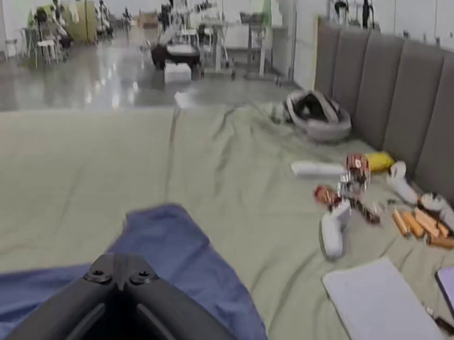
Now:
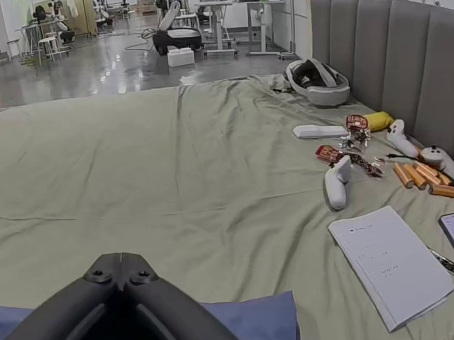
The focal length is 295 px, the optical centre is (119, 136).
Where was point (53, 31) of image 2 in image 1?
[52, 35]
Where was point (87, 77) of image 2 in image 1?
[82, 84]
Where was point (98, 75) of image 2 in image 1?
[93, 83]
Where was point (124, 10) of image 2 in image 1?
[125, 20]
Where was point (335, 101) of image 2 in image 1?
[335, 137]
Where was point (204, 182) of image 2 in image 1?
[193, 218]
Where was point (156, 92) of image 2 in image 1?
[151, 111]
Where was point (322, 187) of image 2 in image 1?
[318, 233]
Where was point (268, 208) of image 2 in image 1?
[259, 253]
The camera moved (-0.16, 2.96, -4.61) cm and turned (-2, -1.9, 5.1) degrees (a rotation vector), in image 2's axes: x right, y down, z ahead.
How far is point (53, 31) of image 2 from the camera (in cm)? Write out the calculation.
Same point in image 1: (52, 35)
Lens distortion: too large to triangulate
Depth by eye ≈ 647.1 cm
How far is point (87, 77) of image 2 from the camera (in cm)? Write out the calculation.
Same point in image 1: (82, 84)
Lens distortion: small
With the camera's turn undone = (82, 84) rotated by (2, 1.9, -5.1) degrees = (87, 77)
Disparity in x = 87 - 87 = 0 px, too small to triangulate
Depth by eye ≈ 400.0 cm
